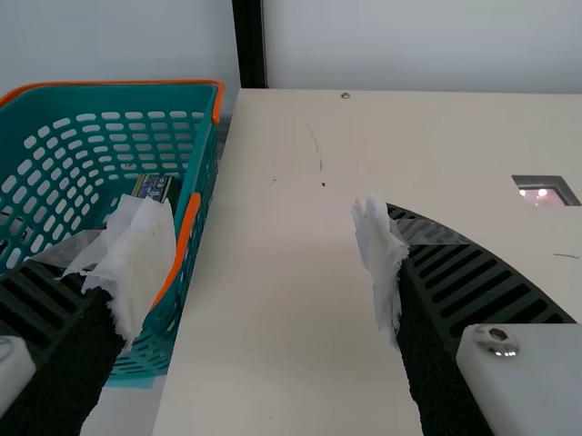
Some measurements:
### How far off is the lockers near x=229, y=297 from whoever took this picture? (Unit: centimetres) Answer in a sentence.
I don't see any lockers in this image.

### I want to know how far the point at x=348, y=83 is from the camera. (Unit: centimetres) Tell me briefly.
Depth: 61.3 cm.

### Give the pixel coordinates of a teal basket.
x=203, y=173

